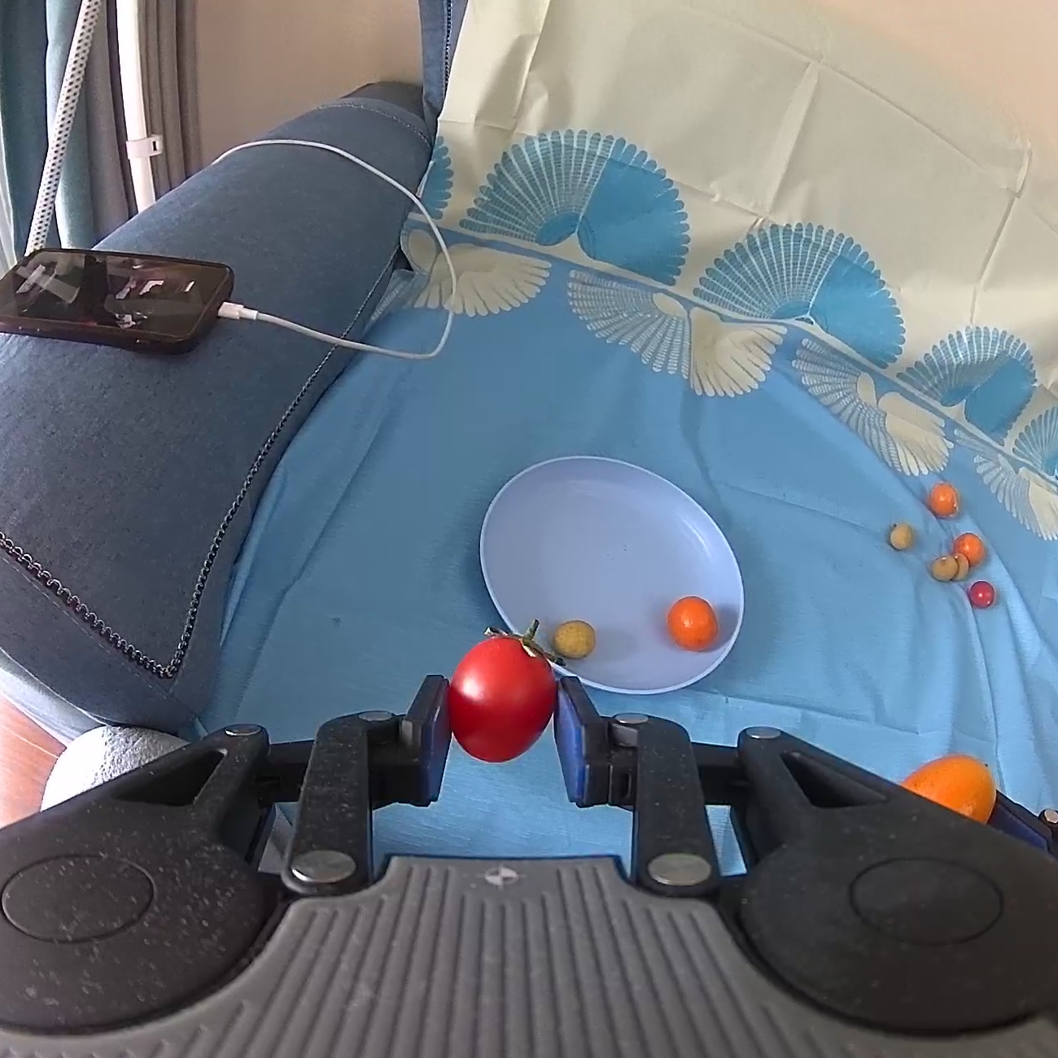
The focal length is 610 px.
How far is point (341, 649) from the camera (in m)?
0.358
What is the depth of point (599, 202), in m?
0.592
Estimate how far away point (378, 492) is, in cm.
43.1
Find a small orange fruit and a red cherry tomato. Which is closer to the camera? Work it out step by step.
Small orange fruit: at (692, 622), depth ~ 38.3 cm
Red cherry tomato: at (502, 699), depth ~ 13.3 cm
Comparison: 13.3 < 38.3
Closer: red cherry tomato
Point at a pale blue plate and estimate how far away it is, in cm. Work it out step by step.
Location: (583, 538)
Opposite edges: (500, 489), (725, 654)
Size in the image = sqrt((725 - 500)**2 + (654 - 489)**2) = 279 px
Physical size ~ 19.3 cm
Depth = focal length * physical size / size in the image = 610 * 19.3 / 279 = 42.2 cm
